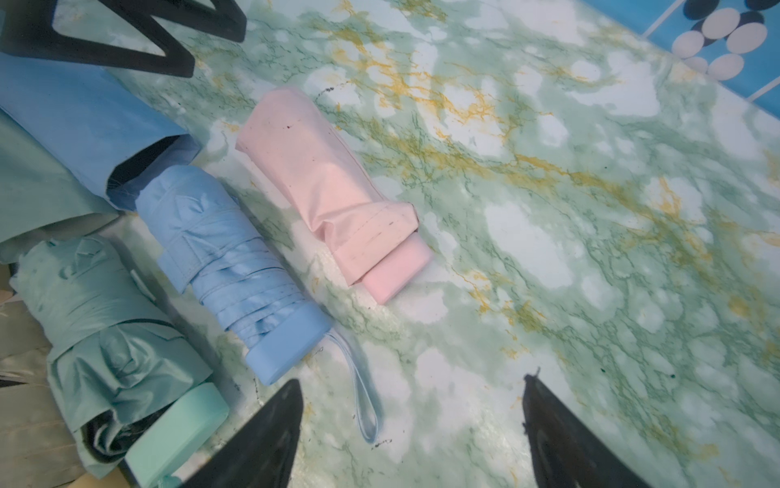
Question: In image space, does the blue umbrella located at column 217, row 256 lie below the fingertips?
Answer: no

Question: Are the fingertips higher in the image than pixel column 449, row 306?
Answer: no

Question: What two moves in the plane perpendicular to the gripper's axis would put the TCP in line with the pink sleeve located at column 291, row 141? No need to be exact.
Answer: 9 cm to the left, then 6 cm up

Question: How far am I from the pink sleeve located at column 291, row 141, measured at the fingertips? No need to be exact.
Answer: 18 cm

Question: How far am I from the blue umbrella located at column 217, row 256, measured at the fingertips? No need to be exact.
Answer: 16 cm

